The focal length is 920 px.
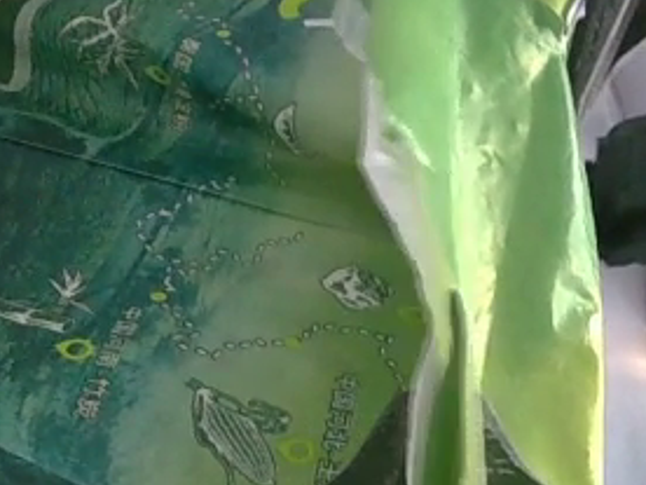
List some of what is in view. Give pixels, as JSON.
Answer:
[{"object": "pouch", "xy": [157, 303]}]

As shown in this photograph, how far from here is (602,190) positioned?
22.74 inches

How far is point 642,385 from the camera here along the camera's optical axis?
96.3 cm

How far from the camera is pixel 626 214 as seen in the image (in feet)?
1.844

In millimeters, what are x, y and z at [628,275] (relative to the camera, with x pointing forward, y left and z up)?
(952, -329, -35)

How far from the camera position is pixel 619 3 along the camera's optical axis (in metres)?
0.190

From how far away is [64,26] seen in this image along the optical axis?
0.180 metres

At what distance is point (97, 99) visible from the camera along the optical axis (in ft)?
0.585

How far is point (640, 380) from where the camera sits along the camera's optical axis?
96.5 cm

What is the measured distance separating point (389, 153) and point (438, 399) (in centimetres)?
3.1

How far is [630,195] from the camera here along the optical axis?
0.560m

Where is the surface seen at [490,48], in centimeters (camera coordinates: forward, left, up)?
(13.6, -2.5, 2.9)
